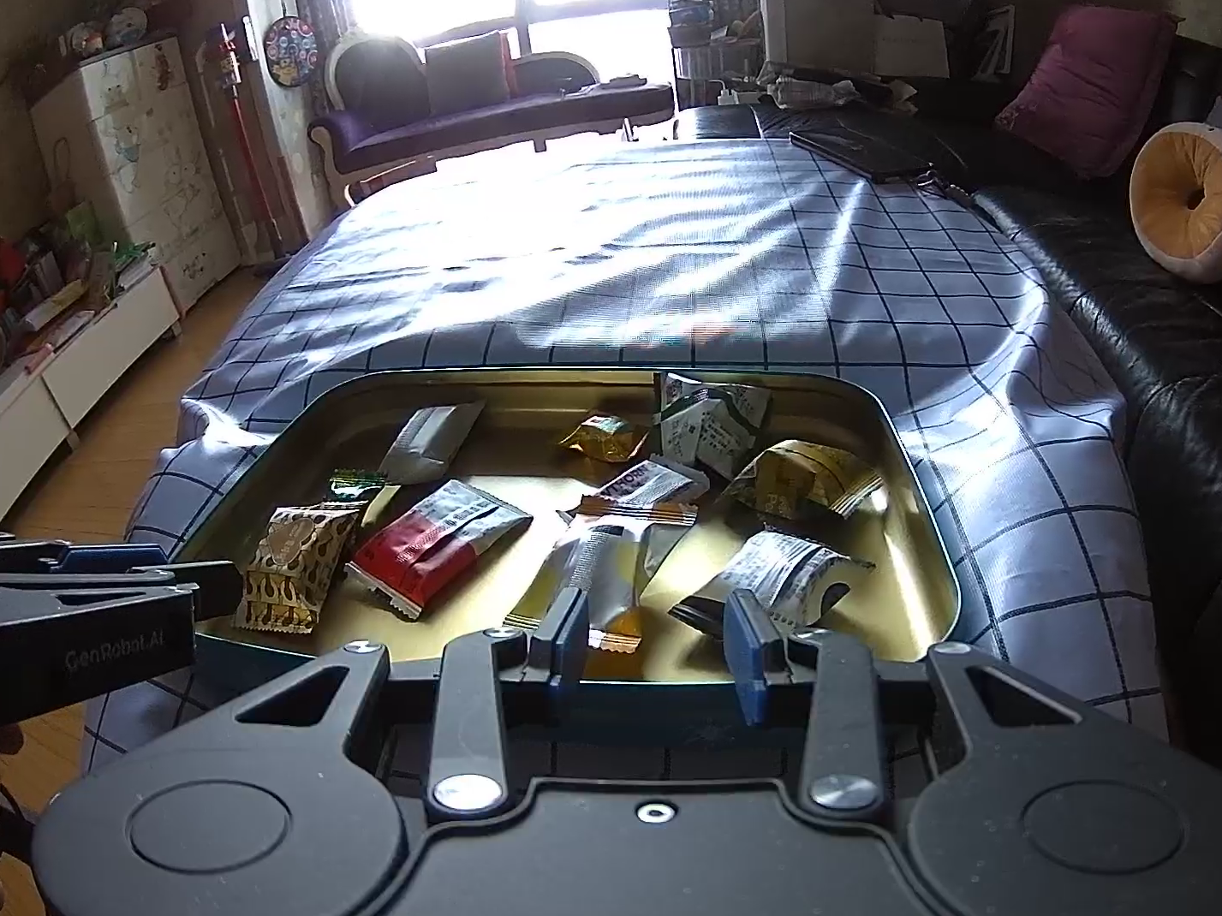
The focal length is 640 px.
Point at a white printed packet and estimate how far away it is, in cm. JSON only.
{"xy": [706, 425], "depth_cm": 29.8}
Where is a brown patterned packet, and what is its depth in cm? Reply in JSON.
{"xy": [293, 568], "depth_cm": 23.2}
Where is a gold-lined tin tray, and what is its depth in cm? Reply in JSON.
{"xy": [902, 606], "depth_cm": 22.4}
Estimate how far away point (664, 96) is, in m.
2.519
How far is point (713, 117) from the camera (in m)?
1.973
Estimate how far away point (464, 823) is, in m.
0.051
